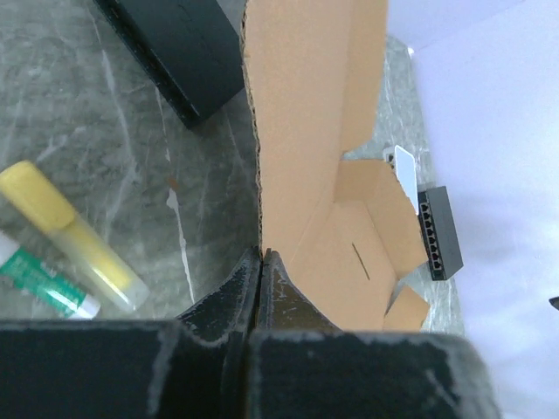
Q1. Work out how far the yellow marker is from the camera's viewpoint. Use centimetres. Answer in JSON.
A1. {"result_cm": 21.8}

Q2. Test: the yellow marker width greater than 1 centimeter? Answer in JSON.
A2. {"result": true}

Q3. Estimate the physical length of the yellow marker from the picture. Use centimetres. Answer in JSON.
A3. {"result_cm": 11.8}

